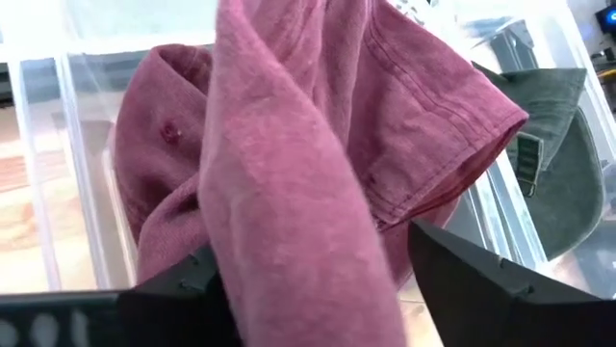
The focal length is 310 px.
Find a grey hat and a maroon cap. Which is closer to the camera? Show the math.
Grey hat: pixel (570, 221), depth ≈ 27.5 cm
Maroon cap: pixel (313, 136), depth ≈ 7.4 cm
Comparison: 7.4 < 27.5
Closer to the camera: maroon cap
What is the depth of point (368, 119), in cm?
15.1
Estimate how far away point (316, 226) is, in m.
0.064
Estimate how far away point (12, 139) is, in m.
0.207
